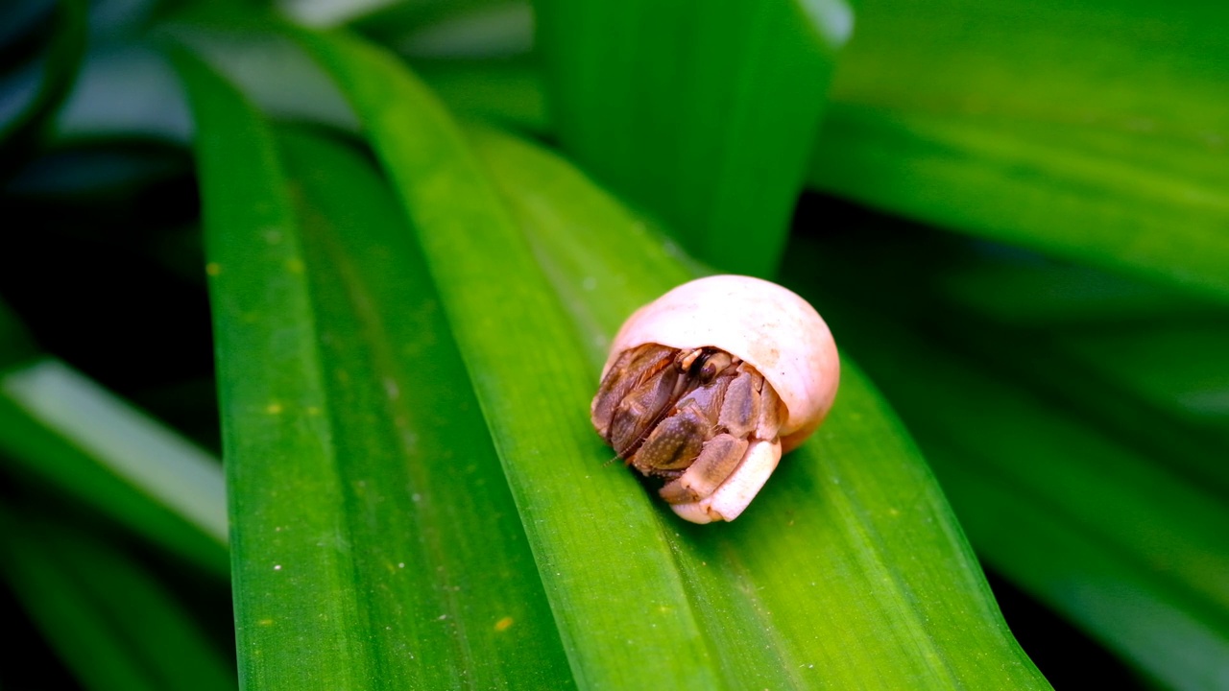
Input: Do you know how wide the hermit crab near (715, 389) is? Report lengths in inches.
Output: around 0.9 inches
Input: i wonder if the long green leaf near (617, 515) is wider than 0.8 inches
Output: yes
